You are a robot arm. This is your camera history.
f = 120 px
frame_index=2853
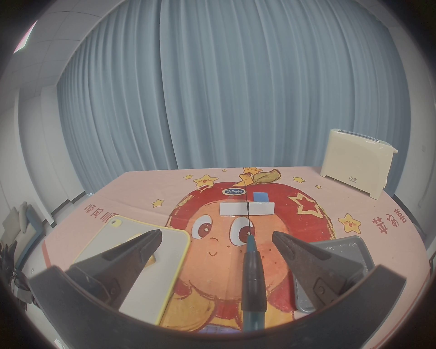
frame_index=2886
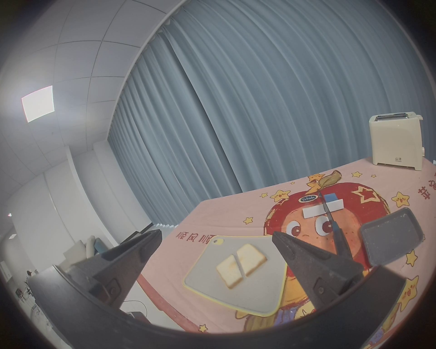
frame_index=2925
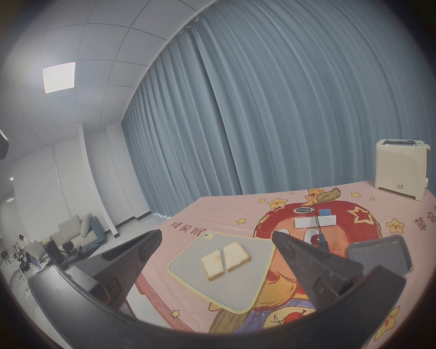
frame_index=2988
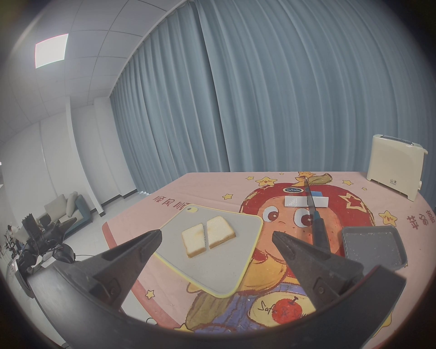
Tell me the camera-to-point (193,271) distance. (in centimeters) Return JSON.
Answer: {"result_cm": 17.3}
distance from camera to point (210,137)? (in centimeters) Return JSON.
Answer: {"result_cm": 113.7}
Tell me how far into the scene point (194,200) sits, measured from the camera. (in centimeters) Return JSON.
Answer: {"result_cm": 42.3}
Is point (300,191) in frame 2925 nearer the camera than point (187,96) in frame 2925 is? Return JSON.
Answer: {"result": true}
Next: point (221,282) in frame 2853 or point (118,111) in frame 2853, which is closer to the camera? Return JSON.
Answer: {"result": "point (221,282) in frame 2853"}
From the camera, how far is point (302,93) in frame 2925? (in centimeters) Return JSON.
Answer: {"result_cm": 62.4}
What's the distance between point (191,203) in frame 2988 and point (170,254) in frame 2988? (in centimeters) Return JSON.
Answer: {"result_cm": 21.2}
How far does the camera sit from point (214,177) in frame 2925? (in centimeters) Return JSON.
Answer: {"result_cm": 134.3}
